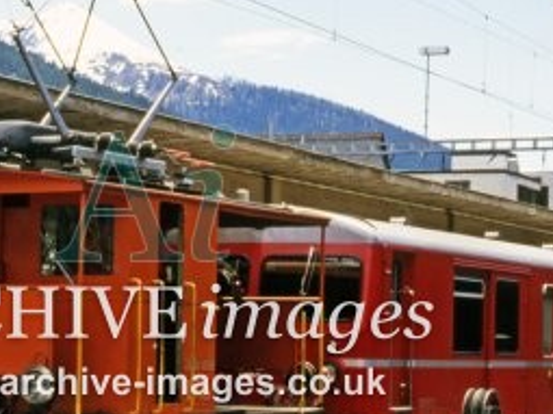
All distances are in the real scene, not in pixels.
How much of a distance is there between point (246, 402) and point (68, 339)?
3.44 m

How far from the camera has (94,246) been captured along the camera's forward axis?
13218 millimetres

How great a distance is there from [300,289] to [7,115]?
3944mm

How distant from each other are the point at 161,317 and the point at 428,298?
449 cm

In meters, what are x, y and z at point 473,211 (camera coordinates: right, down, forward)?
(3.45, 0.08, 29.08)

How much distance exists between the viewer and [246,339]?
16.4m

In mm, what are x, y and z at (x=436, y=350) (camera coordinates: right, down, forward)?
(1709, 1531, 17576)

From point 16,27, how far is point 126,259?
311 centimetres

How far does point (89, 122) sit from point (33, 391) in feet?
21.7

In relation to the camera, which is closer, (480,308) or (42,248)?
(42,248)

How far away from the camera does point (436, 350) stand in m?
17.6

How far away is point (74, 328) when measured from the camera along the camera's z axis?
12.9 m

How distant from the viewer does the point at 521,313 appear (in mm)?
19537

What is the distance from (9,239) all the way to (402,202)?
14.3 meters

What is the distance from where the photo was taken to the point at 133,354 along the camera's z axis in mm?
13301

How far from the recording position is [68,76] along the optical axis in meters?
15.5

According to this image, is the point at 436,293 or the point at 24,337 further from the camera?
the point at 436,293

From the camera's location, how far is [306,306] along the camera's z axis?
53.6 ft

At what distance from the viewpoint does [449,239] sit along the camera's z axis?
18332mm

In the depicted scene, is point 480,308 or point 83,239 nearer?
point 83,239

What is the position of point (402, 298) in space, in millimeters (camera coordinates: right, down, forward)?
(1299, 946, 17048)
